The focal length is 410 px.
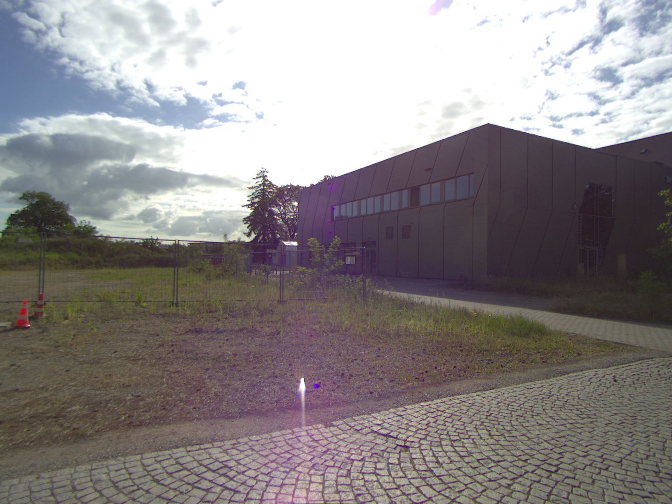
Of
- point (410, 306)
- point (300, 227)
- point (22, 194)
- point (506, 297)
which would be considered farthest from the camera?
point (22, 194)

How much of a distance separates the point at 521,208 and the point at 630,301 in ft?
56.9

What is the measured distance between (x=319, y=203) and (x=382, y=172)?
12132 millimetres

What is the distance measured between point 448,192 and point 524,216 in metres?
5.45

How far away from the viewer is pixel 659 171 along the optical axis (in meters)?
38.3

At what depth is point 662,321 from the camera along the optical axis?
11.0 m

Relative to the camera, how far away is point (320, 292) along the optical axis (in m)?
15.3

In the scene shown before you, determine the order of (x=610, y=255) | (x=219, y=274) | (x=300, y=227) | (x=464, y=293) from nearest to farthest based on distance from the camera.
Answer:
(x=464, y=293), (x=219, y=274), (x=610, y=255), (x=300, y=227)

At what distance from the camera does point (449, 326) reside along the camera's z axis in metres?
9.25

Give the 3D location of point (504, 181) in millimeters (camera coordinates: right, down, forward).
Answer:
(11214, -4532, 27934)

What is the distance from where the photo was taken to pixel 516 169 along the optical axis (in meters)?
28.5

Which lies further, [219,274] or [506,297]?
[219,274]

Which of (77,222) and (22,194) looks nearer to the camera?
(77,222)

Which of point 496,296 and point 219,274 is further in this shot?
point 219,274

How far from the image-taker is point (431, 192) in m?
35.5

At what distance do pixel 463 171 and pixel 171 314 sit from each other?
79.0 ft

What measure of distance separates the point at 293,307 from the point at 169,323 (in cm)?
396

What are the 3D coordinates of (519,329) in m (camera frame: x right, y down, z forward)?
(4.01, 1.63, 9.12)

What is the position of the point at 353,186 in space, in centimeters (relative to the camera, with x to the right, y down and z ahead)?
(172, -619, 4093)

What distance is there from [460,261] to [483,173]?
5794 mm

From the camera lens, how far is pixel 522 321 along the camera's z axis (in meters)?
9.50

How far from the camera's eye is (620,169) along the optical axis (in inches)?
1379

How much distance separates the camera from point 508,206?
28.3 meters
